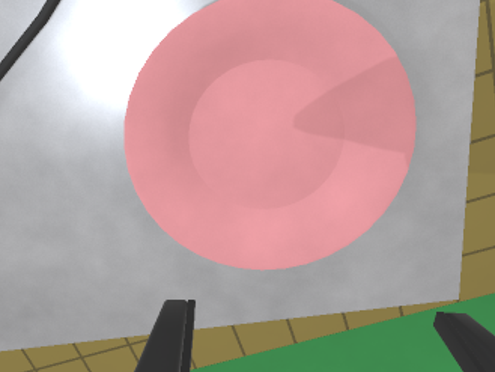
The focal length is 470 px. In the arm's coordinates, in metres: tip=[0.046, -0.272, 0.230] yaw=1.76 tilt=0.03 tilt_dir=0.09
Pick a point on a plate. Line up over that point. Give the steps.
Plate: pixel (270, 130)
Spot straight below the gripper: (264, 134)
Gap right in the picture ≈ 0.003 m
Gap up in the picture ≈ 0.004 m
Picture right, in the arm's axes = (cos(yaw), sin(yaw)) = (cos(1.76), sin(1.76)) = (-0.188, 0.982)
Picture up, in the arm's axes = (-sin(yaw), cos(yaw)) = (-0.982, -0.188)
Move = gap right · picture right + gap up · picture up = 0.003 · (-0.188, 0.982) + 0.004 · (-0.982, -0.188) = (-0.004, 0.002) m
Target = tip + move = (0.046, -0.272) + (-0.004, 0.002) = (0.042, -0.270) m
Distance to move = √((-0.004)² + 0.002²) = 0.004 m
Lined up to begin with (within 0.02 m)? 0.004 < 0.02, so yes
